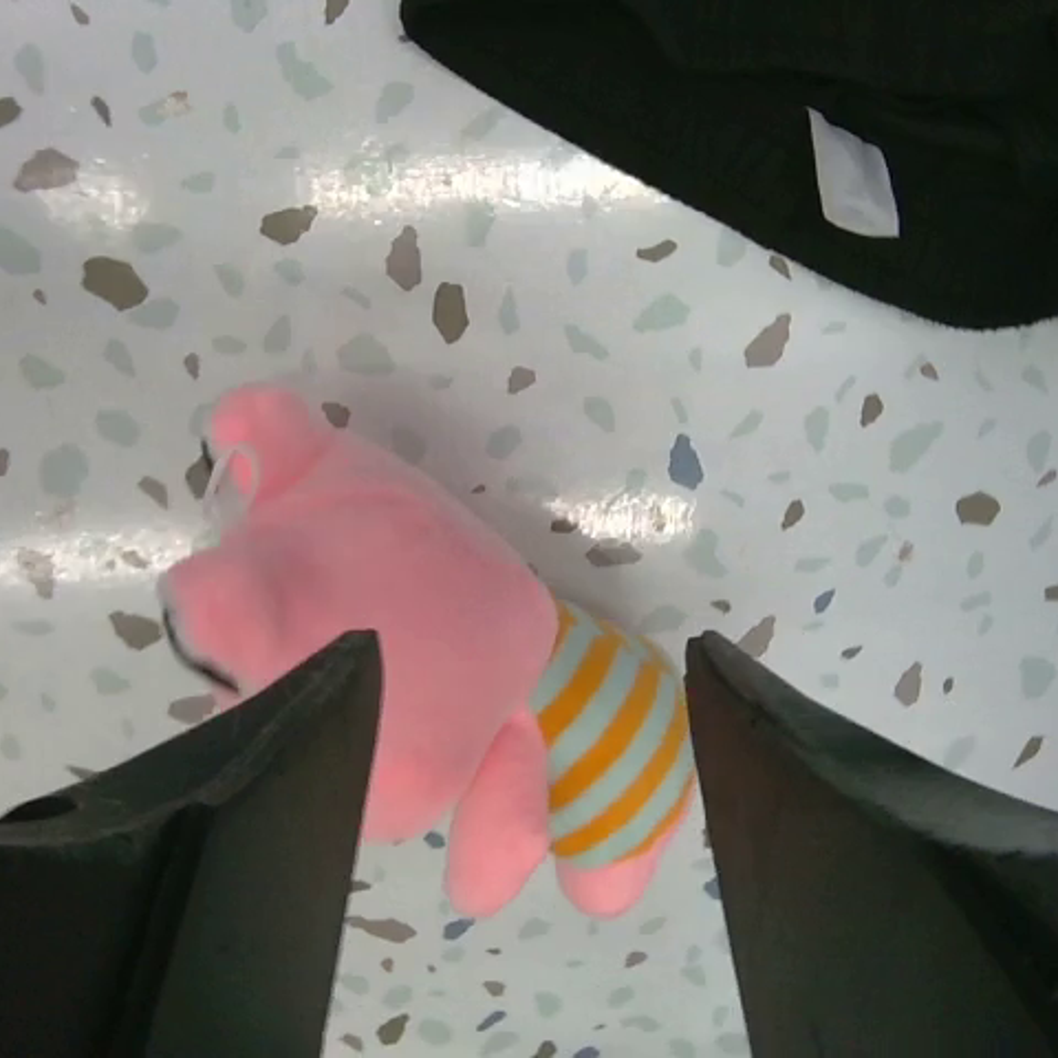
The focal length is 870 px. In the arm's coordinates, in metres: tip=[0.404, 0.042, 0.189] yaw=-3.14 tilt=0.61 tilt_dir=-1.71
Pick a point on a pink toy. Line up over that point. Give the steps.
Pink toy: at (532, 717)
Where the gripper would land: (485, 458)
Offset right in the picture ≈ 0.009 m
Offset up in the picture ≈ -0.059 m
Picture right, in the arm's axes = (cos(yaw), sin(yaw)) = (cos(-3.14), sin(-3.14)) = (-1.000, -0.002)
Picture up, in the arm's axes = (-sin(yaw), cos(yaw)) = (0.002, -1.000)
Move = offset right × picture right + offset up × picture up = 0.009 × (-1.000, -0.002) + (-0.059) × (0.002, -1.000) = (-0.009, 0.059) m
Target = tip + move = (0.404, 0.042) + (-0.009, 0.059) = (0.395, 0.101) m
Length of the move = √((-0.009)² + 0.059²) = 0.060 m
Lined up to begin with (within 0.02 m)? 0.060 ≥ 0.02, so no
